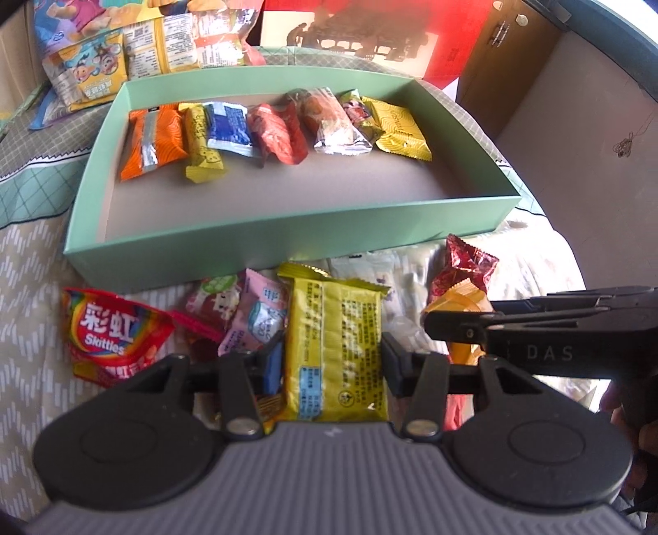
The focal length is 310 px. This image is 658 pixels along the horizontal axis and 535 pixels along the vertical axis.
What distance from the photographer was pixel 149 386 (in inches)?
2.99

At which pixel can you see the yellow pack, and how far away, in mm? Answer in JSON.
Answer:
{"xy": [337, 329], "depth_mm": 146}

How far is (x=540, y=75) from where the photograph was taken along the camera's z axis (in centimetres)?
91.7

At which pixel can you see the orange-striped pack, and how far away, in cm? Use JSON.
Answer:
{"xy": [154, 139], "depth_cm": 24.0}

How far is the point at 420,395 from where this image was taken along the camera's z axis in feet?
0.245

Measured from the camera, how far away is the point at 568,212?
1015mm

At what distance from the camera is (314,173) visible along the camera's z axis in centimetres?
28.6

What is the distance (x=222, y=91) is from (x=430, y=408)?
37.2 cm

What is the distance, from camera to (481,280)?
23.7 cm

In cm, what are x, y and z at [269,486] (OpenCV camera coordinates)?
(-1.1, 3.9, 4.3)

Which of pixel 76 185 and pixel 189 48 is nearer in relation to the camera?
pixel 76 185

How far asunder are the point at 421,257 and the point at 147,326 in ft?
0.712

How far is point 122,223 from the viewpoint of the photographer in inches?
8.38

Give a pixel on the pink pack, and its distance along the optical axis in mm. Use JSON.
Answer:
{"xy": [257, 312], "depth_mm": 188}

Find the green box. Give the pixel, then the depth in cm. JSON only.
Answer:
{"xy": [288, 243], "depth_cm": 20.3}

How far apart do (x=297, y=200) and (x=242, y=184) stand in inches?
2.07

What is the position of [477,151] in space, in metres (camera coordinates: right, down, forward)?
(0.166, -0.129, 0.304)

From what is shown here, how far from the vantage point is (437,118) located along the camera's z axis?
34.9cm

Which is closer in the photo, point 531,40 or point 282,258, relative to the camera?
point 282,258

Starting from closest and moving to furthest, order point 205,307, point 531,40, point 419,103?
point 205,307, point 419,103, point 531,40

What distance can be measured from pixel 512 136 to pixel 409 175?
126.7 cm
